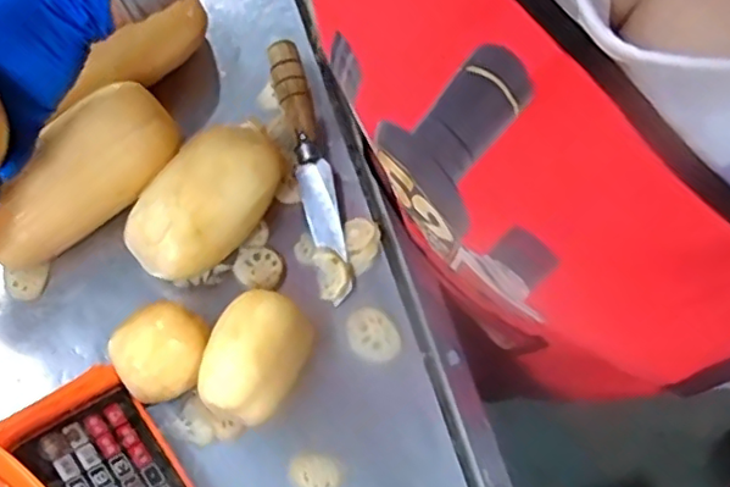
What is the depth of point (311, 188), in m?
0.509
